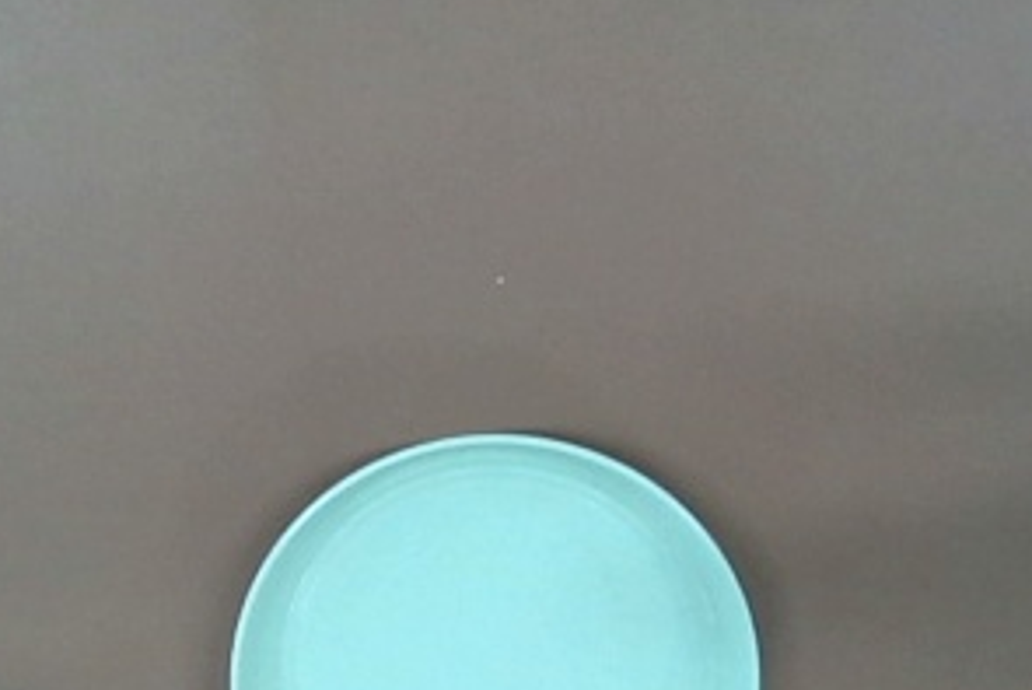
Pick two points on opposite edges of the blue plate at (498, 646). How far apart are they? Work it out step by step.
Physical span ≈ 19.7 cm
Edges: (232, 681), (757, 681)
Span in the image = 757 − 232 = 525 px
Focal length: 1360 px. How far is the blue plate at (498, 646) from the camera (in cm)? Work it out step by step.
Distance = focal length × physical span ÷ span in the image = 1360 × 19.7 ÷ 525 = 51.0 cm
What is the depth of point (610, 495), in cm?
50.5
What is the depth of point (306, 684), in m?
0.525
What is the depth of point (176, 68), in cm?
48.3
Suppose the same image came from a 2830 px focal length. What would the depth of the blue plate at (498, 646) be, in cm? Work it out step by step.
Distance = focal length × physical span ÷ span in the image = 2830 × 19.7 ÷ 525 = 106.2 cm
